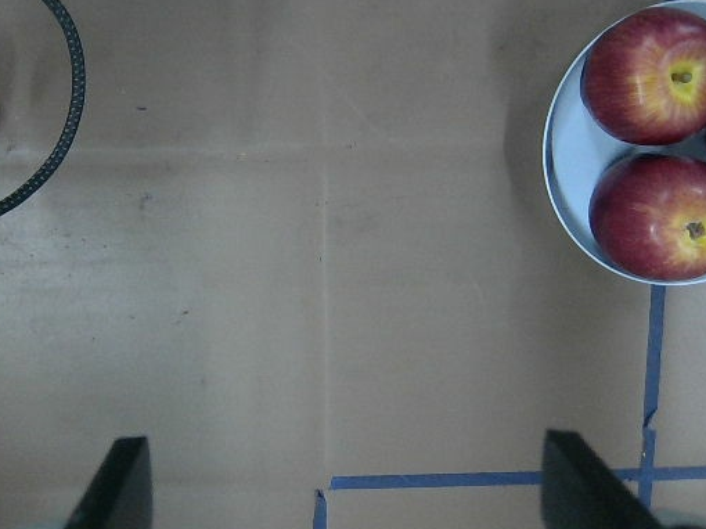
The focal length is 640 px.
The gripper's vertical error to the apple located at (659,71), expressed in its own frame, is 4.6 inches up.
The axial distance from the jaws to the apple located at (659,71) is 8.4 inches.
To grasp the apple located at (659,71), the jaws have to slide right.
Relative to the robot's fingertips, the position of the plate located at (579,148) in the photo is higher.
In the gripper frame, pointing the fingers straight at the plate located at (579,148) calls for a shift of 6.9 inches right and 2.9 inches up.
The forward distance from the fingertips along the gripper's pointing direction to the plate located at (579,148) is 10.9 inches.
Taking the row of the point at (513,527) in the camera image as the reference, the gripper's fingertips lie above it.
